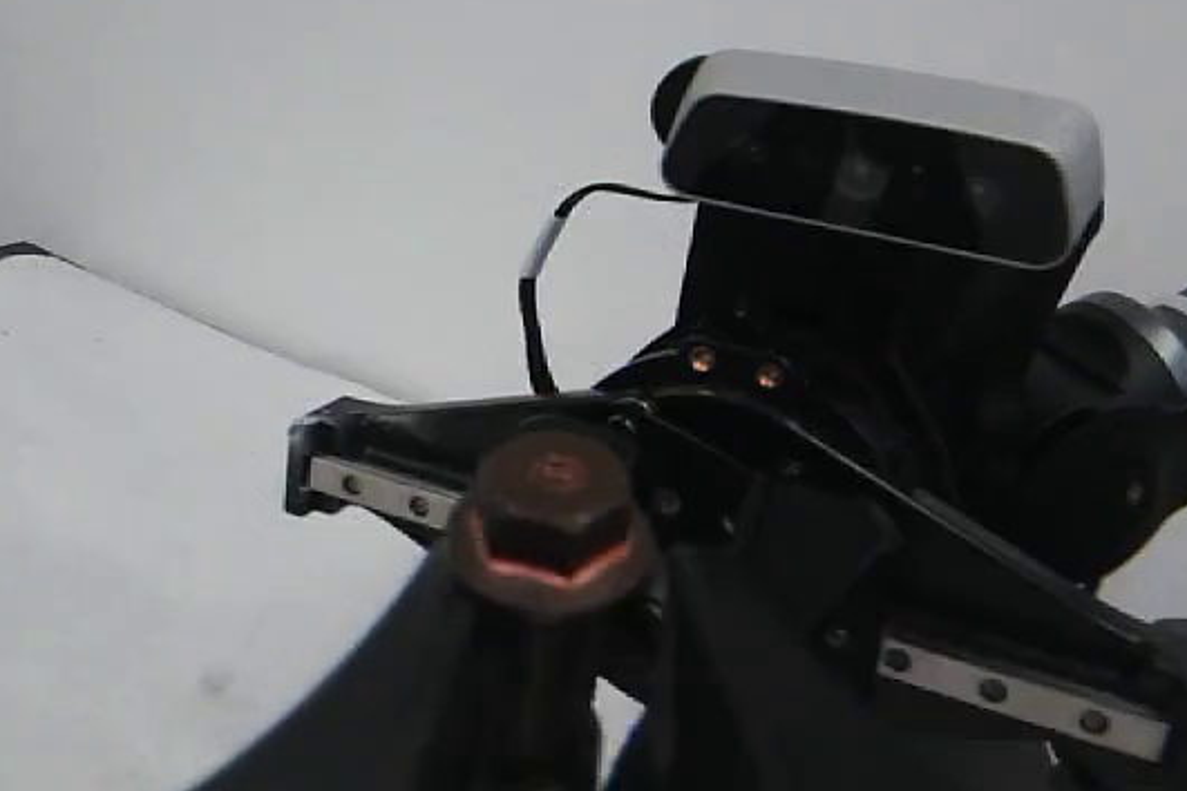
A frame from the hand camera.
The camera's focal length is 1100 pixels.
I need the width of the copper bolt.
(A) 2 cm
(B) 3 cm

(A) 2 cm

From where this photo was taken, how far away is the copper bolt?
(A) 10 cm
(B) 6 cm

(A) 10 cm

